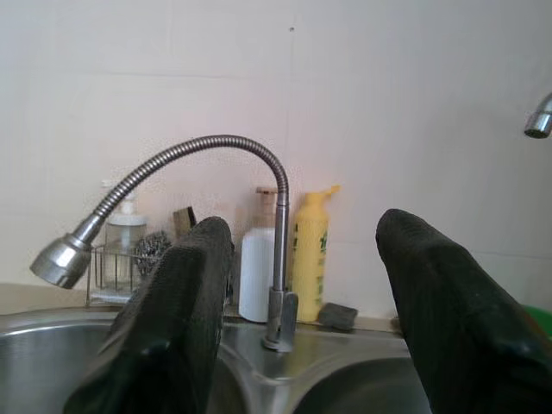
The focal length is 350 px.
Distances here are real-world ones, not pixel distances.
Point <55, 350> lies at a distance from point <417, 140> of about 57.9 centimetres.
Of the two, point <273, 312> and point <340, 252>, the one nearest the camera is point <273, 312>.
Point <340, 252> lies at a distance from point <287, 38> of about 34.7 centimetres.
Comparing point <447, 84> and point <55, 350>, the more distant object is point <447, 84>.
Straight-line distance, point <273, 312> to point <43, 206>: 42.2 centimetres.
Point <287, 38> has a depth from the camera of 54.9 centimetres.
